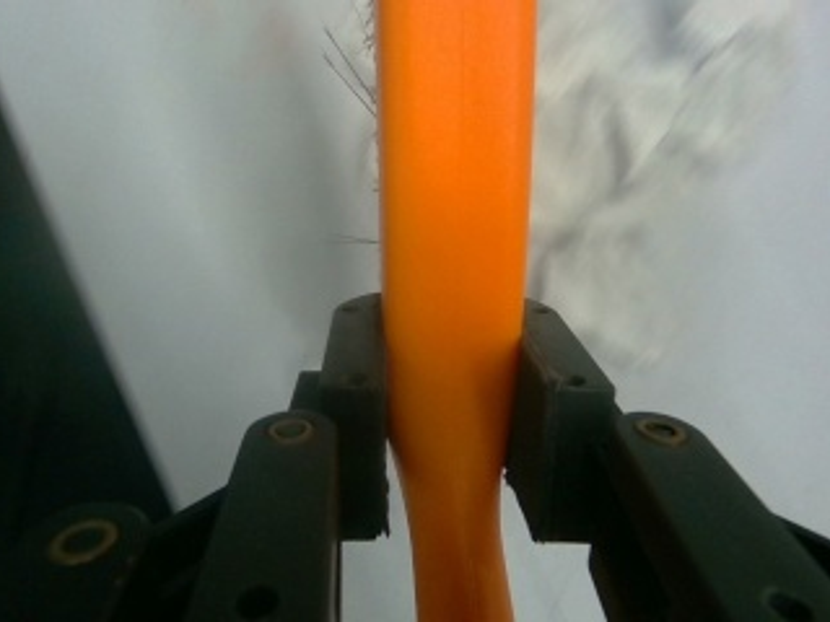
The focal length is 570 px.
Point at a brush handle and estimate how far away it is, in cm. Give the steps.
Location: (452, 260)
Endpoints: (382, 311), (522, 311)
Size in the image = 522 - 382 = 140 px
Real size ≈ 2.2 cm
Depth = focal length × real size / size in the image = 570 × 2.2 / 140 = 9.0 cm
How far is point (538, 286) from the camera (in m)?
0.214
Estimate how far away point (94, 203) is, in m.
0.215
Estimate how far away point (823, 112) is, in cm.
22.3
